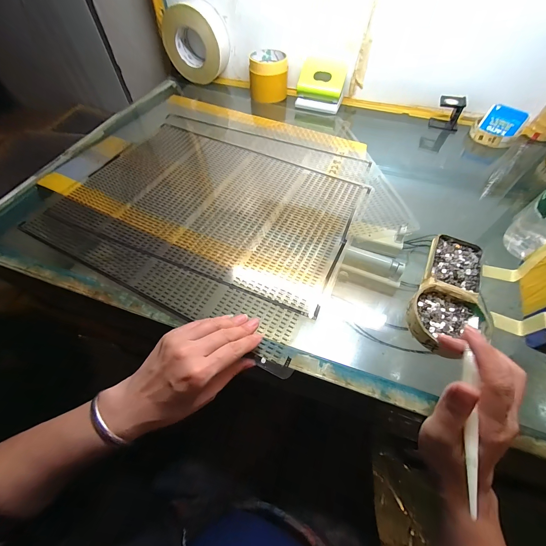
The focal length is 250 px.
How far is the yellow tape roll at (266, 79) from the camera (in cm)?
58.5
